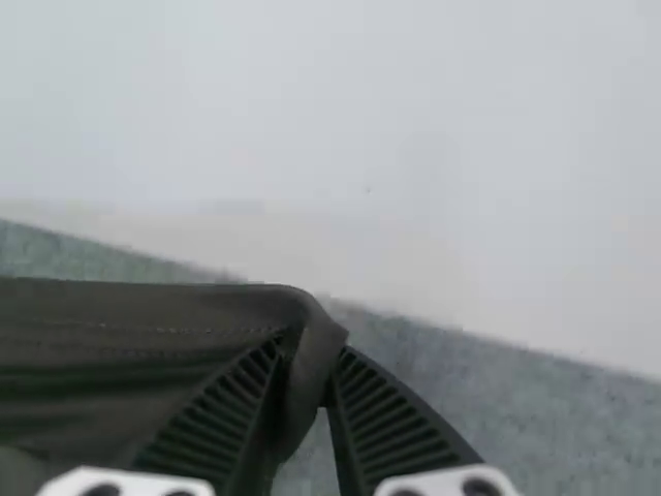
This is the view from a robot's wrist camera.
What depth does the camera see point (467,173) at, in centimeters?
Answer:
28.6 centimeters.
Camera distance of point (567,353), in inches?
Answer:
15.6 inches.
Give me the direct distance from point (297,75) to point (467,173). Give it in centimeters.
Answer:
11.7 centimeters.
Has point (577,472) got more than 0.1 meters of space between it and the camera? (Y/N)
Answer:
Y.
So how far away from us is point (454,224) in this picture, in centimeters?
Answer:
32.1 centimeters.
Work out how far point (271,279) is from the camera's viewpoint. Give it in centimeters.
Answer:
35.8 centimeters.
